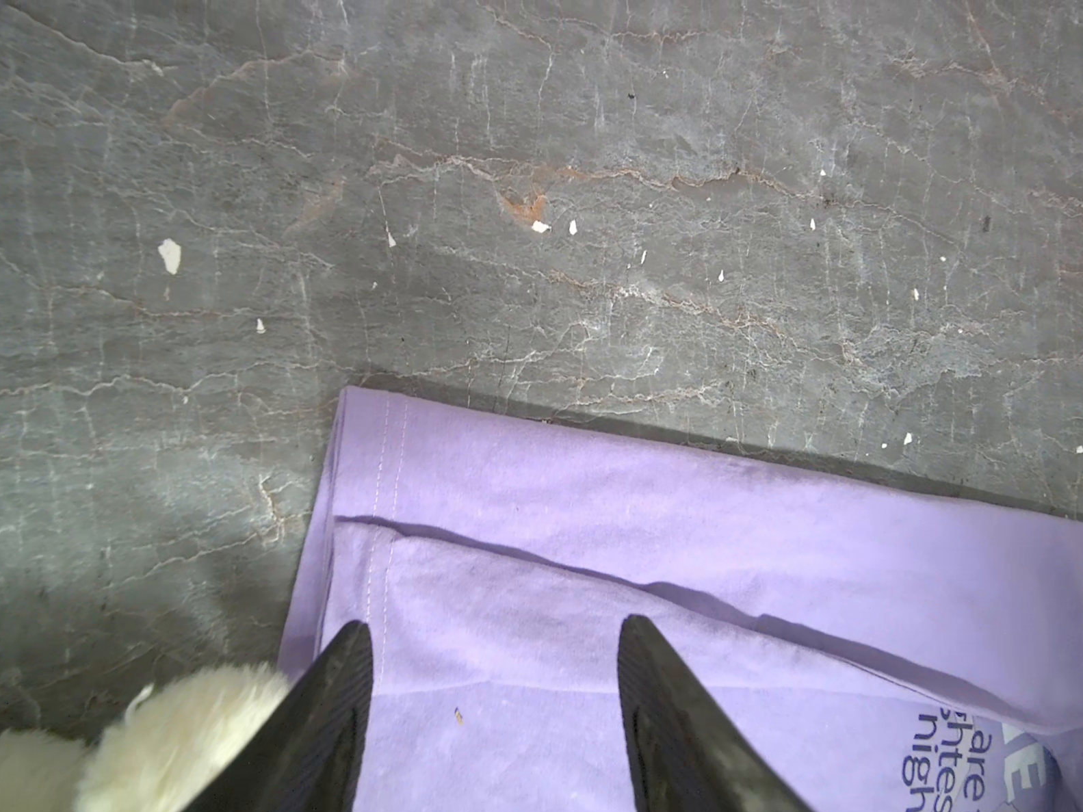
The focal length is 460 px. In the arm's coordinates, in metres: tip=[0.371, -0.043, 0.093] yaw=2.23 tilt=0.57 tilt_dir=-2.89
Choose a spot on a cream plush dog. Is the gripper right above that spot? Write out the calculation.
Cream plush dog: at (16, 776)
Spot straight below the gripper: (443, 558)
Error right in the picture ≈ -0.110 m
Error up in the picture ≈ -0.039 m
Picture right, in the arm's axes = (cos(yaw), sin(yaw)) = (cos(2.23), sin(2.23)) = (-0.612, 0.790)
Picture up, in the arm's axes = (-sin(yaw), cos(yaw)) = (-0.790, -0.612)
Move = error right × picture right + error up × picture up = -0.110 × (-0.612, 0.790) + (-0.039) × (-0.790, -0.612) = (0.098, -0.063) m
Goal = tip + move = (0.371, -0.043) + (0.098, -0.063) = (0.469, -0.106) m
Distance to move = √(0.098² + (-0.063)²) = 0.117 m
Lined up (within 0.02 m)? 0.117 ≥ 0.02, so no
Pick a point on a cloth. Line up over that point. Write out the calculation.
Cloth: at (919, 645)
Spot straight below the gripper: (443, 558)
Error right in the picture ≈ 0.242 m
Error up in the picture ≈ -0.062 m
Picture right, in the arm's axes = (cos(yaw), sin(yaw)) = (cos(2.23), sin(2.23)) = (-0.612, 0.790)
Picture up, in the arm's axes = (-sin(yaw), cos(yaw)) = (-0.790, -0.612)
Move = error right × picture right + error up × picture up = 0.242 × (-0.612, 0.790) + (-0.062) × (-0.790, -0.612) = (-0.099, 0.229) m
Goal = tip + move = (0.371, -0.043) + (-0.099, 0.229) = (0.272, 0.186) m
Distance to move = √((-0.099)² + 0.229²) = 0.249 m
Lined up already (within 0.02 m)? 0.249 ≥ 0.02, so no
